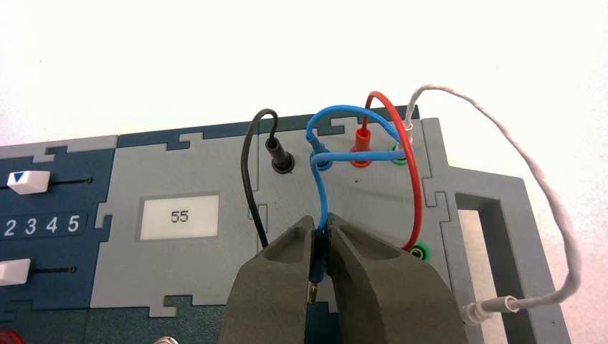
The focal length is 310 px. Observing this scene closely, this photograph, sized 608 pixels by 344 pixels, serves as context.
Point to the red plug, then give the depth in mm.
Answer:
(361, 142), 156 mm

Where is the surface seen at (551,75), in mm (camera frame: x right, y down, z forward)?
(224, -85, 272)

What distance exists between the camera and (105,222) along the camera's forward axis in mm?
189

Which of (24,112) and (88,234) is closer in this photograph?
(88,234)

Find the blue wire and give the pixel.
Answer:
(321, 197)

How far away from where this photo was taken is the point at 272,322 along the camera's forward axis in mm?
69

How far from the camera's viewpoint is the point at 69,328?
0.562ft

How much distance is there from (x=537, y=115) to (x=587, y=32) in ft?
0.33

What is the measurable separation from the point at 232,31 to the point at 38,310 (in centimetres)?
29.6

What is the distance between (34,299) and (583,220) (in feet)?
1.24

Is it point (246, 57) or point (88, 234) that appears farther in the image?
point (246, 57)

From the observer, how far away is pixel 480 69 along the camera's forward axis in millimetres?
282

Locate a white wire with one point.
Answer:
[559, 208]

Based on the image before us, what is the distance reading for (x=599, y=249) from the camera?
0.22 meters

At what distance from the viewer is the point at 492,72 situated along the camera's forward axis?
280 millimetres

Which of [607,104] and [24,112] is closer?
[607,104]

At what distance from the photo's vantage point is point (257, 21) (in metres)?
0.34

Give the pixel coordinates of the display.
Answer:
(179, 216)

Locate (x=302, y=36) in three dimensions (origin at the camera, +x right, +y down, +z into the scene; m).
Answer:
(0.001, -0.142, 0.322)

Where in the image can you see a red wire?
(416, 190)

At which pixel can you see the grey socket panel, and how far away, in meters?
(215,264), 0.172 meters

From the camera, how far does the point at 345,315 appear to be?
0.11 metres

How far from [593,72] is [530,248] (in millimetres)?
223
